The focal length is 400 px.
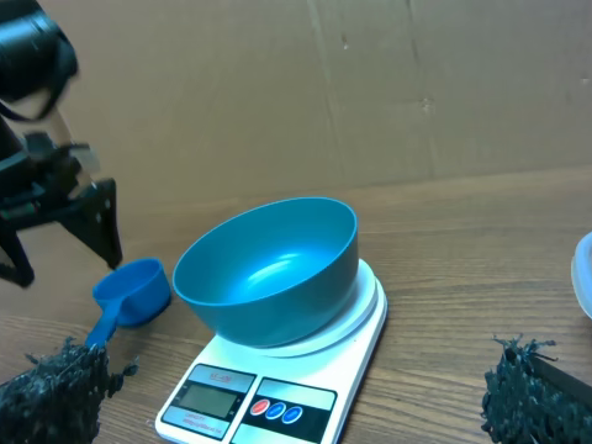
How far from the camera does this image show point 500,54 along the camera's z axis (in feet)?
1.66

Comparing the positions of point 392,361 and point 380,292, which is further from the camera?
point 380,292

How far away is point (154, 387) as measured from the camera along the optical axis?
385mm

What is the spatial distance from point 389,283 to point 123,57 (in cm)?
66.5

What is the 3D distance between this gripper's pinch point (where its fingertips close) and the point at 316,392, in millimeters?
222

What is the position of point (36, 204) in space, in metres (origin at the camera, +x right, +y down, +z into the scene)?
(-0.204, -0.014, 0.316)

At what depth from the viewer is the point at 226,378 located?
1.109 ft

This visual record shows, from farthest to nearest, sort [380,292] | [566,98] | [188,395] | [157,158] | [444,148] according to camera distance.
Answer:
[157,158] > [444,148] > [566,98] > [380,292] > [188,395]

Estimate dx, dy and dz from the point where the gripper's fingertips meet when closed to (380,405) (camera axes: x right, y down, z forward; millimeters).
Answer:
(61, 102, 201)

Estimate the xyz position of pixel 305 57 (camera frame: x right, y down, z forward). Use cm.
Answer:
(1.5, -25.5, 61.6)

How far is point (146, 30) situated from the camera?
71.4cm

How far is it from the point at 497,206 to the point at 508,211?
0.72 inches

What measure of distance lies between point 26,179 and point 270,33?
0.44 m

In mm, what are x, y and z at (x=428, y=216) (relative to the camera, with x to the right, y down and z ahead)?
(174, -7, 522)

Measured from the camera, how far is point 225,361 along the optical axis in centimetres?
35.4

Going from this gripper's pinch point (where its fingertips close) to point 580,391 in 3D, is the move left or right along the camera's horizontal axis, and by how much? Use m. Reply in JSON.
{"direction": "right", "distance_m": 0.048}

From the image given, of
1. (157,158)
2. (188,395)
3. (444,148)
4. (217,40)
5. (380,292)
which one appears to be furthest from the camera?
(157,158)

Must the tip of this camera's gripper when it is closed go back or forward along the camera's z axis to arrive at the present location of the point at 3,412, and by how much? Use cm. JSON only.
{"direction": "back", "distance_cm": 3.1}

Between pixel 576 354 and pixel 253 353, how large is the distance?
0.25m

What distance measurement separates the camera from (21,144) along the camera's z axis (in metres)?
0.33

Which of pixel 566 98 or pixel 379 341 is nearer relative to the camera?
pixel 379 341

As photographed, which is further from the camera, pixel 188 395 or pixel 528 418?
pixel 188 395

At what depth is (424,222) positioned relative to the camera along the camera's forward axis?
0.51m

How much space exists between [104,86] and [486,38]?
0.71 m

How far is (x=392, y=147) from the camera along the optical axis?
626 millimetres

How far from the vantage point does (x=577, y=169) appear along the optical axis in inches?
20.34

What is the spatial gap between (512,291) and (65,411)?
0.37 m
